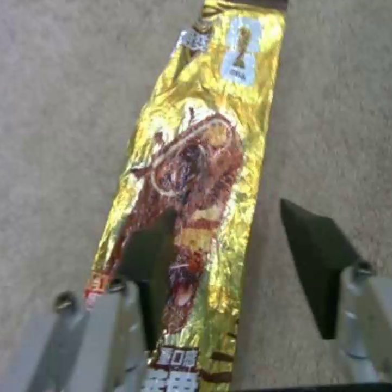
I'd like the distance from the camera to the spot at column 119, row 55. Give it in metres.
Somewhere near 0.168 m.
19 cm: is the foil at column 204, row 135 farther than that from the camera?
No.
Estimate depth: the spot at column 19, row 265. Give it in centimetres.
Estimated at 13.8 cm.
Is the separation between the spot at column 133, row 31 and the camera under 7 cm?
No.
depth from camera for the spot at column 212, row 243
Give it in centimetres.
12.8 cm from the camera.
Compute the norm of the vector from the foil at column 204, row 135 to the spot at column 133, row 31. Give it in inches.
Around 3.1 in.
